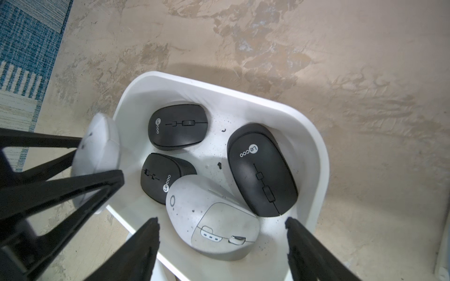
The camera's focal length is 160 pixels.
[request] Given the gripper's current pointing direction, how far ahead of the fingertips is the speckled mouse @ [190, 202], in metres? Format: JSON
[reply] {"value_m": 0.054}
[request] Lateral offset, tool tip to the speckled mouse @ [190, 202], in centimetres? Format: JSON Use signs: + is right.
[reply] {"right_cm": -3.3}
